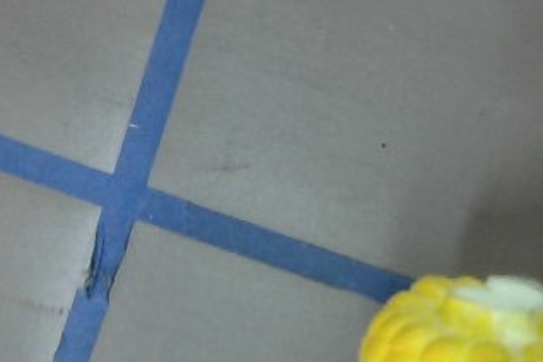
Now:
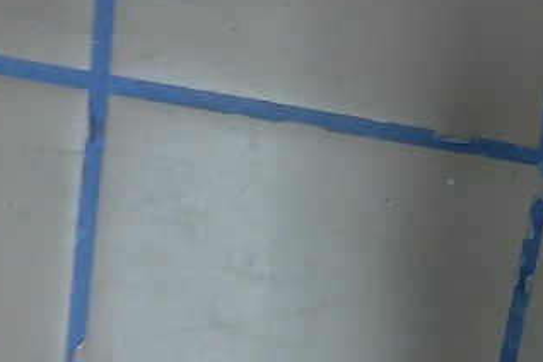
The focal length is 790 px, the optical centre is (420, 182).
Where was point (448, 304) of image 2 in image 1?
out of view
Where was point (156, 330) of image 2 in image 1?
out of view
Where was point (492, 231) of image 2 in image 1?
out of view
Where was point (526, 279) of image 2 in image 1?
out of view
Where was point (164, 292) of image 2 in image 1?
out of view
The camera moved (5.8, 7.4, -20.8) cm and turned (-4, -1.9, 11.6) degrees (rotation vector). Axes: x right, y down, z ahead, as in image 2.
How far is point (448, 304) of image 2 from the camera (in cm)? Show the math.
Same point in image 1: out of view, so can't triangulate
Depth by eye ≈ 46.9 cm
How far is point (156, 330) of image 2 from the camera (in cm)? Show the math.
Same point in image 1: out of view, so can't triangulate
Depth by eye ≈ 47.3 cm
